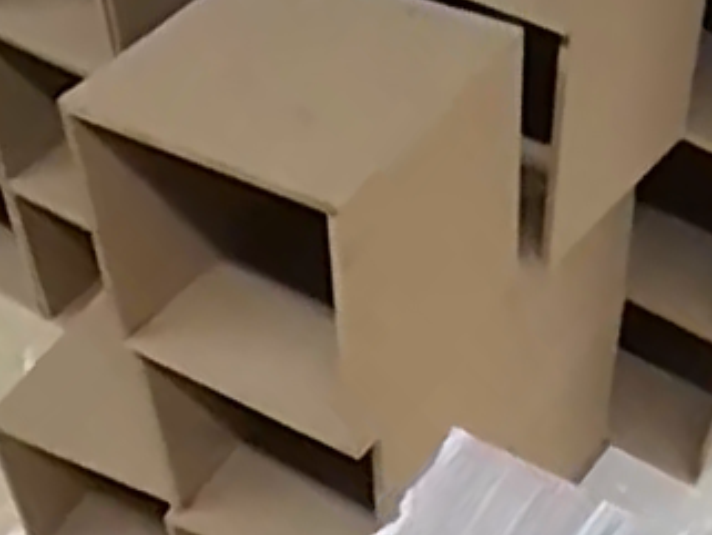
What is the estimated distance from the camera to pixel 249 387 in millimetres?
497

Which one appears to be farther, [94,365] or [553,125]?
[94,365]

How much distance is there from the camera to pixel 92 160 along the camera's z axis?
452 mm

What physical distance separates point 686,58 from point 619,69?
0.205 feet

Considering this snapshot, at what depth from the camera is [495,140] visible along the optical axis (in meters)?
0.46

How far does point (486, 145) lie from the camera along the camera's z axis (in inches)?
17.87

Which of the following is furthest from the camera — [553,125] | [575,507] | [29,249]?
[29,249]

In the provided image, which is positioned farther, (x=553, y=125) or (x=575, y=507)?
(x=553, y=125)

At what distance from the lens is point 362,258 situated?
415 millimetres

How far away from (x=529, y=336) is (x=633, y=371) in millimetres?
187

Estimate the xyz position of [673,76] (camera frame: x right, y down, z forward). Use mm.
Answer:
(129, -77, 545)

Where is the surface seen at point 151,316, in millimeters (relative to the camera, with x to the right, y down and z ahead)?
(-78, 19, 509)

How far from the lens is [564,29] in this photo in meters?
0.45

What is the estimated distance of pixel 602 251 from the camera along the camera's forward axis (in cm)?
59.2

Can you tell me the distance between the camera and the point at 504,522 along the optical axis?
28.9 centimetres

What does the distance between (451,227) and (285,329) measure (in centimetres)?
7.6

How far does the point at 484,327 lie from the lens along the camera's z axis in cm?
51.5

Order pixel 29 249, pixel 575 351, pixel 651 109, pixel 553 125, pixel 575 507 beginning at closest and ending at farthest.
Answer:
pixel 575 507 < pixel 553 125 < pixel 651 109 < pixel 575 351 < pixel 29 249

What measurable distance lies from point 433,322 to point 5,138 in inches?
14.41

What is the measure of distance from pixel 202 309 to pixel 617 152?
177mm

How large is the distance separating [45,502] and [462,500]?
1.440 feet

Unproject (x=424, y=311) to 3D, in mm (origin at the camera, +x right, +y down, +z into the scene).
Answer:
(25, 16, 475)

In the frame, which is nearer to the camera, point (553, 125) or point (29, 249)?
point (553, 125)
